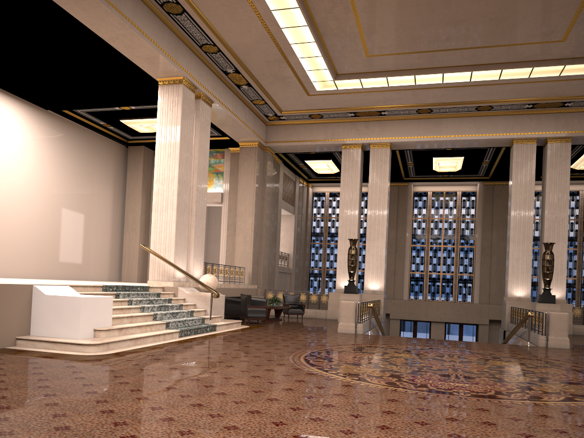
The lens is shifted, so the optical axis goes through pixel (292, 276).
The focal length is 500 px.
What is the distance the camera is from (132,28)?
1054 centimetres

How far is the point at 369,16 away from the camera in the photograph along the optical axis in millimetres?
11634

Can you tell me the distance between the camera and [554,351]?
10.8 m

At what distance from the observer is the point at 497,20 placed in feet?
37.9

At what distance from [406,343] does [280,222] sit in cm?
1164

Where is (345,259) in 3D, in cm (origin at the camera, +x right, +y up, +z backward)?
(195, 61, -1815)

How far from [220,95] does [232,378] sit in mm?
11163

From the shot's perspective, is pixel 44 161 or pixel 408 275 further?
pixel 408 275

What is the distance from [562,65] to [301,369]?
1179 centimetres

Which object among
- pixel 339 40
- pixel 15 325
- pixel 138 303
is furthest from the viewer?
pixel 339 40

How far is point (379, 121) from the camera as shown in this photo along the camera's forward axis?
1780cm

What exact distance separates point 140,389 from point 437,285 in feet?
68.9

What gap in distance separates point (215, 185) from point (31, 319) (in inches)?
489

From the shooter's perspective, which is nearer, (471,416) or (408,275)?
(471,416)

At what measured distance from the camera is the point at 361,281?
997 inches

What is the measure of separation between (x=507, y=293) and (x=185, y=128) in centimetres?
1152

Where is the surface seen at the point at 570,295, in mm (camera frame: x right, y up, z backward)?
(12604, -863, -22778)

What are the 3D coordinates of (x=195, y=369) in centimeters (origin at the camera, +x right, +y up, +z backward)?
(-125, -120, -652)

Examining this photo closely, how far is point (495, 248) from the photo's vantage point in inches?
908

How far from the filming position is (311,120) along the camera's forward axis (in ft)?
60.4

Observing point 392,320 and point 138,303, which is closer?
point 138,303

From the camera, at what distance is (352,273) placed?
16692 millimetres

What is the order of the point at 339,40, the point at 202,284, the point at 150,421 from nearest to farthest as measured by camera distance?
1. the point at 150,421
2. the point at 202,284
3. the point at 339,40
